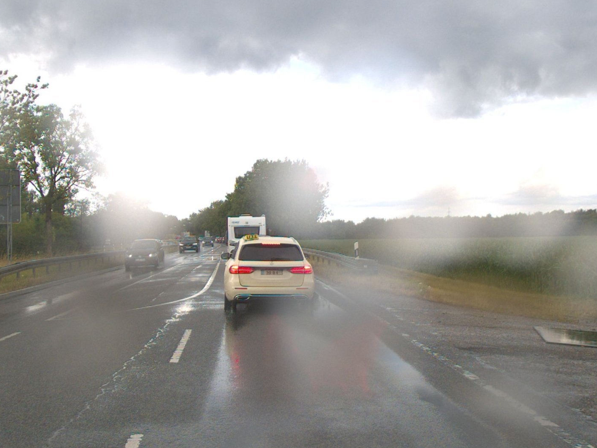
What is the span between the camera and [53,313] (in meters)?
14.3

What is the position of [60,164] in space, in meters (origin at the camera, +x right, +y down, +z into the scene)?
(-16.42, -3.94, 46.86)

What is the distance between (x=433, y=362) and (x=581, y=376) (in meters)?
1.65

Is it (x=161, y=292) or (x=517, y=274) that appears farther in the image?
(x=517, y=274)

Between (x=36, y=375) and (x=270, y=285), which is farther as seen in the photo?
(x=270, y=285)

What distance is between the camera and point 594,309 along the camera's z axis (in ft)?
55.1

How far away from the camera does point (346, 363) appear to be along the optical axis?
325 inches

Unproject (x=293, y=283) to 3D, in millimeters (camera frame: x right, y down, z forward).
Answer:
(-102, 1089, 13163)

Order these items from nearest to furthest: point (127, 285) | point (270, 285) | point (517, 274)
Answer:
point (270, 285), point (127, 285), point (517, 274)

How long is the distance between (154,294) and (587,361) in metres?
12.1

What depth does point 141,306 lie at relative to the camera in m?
15.2

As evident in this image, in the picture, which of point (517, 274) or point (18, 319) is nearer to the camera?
point (18, 319)

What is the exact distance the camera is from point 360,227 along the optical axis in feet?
74.2

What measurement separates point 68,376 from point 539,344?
6.76 m

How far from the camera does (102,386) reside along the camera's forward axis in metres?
7.01

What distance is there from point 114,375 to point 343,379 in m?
2.50

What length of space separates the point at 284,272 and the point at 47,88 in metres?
26.2

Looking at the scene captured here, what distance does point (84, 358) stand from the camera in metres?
8.53

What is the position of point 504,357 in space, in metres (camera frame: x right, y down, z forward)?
(2.63, 1.62, 8.85)

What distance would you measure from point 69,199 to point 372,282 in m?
36.2

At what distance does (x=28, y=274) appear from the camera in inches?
1132

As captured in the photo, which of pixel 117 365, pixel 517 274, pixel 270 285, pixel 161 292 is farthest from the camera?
pixel 517 274

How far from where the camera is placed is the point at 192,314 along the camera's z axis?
13540 mm
